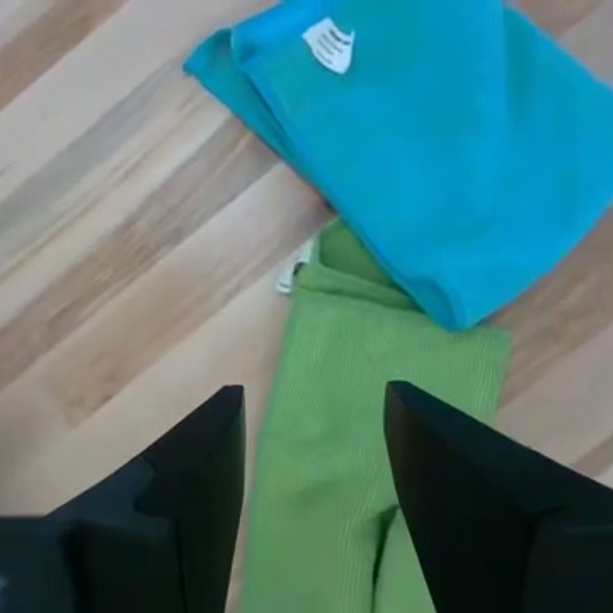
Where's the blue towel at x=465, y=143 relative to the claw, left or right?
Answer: Right
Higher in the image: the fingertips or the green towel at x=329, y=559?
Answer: The fingertips
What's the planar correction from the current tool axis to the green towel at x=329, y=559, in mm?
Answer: Right 23 millimeters, down 146 millimeters
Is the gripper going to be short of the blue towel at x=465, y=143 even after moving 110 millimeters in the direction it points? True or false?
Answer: True
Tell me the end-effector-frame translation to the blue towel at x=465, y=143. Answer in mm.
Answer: Right 96 millimeters, up 40 millimeters, forward 204 millimeters
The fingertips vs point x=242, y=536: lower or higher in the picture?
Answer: Higher
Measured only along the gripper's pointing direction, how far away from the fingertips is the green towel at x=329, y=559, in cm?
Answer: 11.1 centimeters
